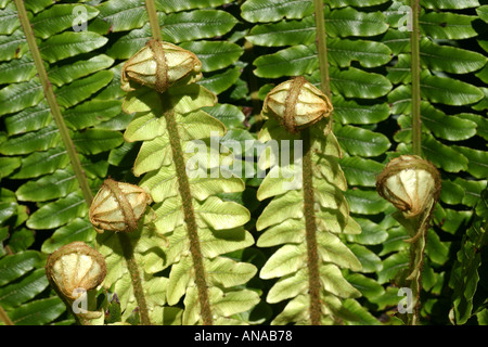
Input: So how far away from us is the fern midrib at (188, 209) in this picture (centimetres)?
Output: 40.0
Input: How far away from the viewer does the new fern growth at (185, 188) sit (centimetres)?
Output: 39.3
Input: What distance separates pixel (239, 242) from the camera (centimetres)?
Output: 41.0
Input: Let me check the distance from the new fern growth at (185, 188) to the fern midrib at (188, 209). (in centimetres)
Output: 1.2
